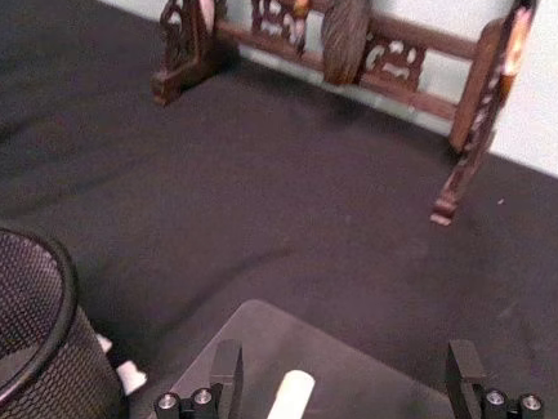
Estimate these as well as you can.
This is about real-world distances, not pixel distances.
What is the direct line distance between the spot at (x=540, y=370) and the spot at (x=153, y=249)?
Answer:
0.233 metres
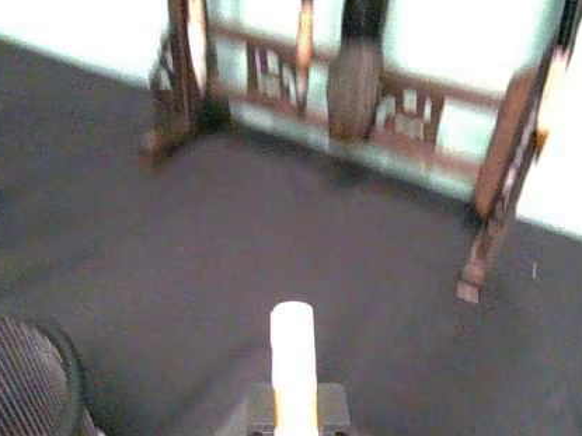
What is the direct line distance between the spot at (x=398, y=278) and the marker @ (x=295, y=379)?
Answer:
0.199 metres
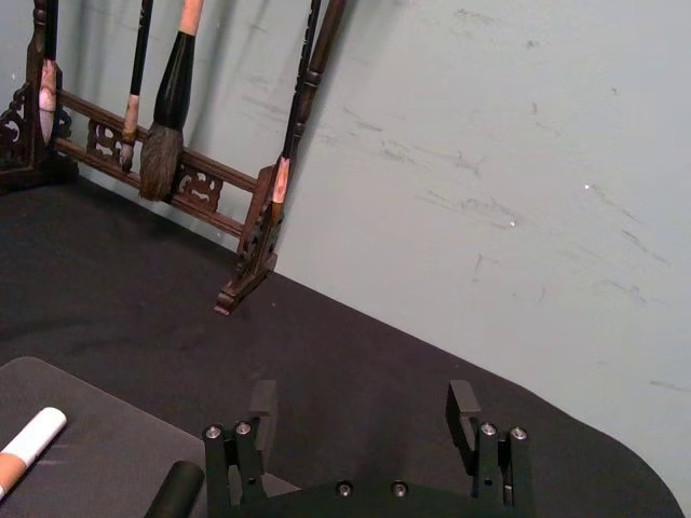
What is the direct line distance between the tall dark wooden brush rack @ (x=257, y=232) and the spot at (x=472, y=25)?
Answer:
0.235 metres
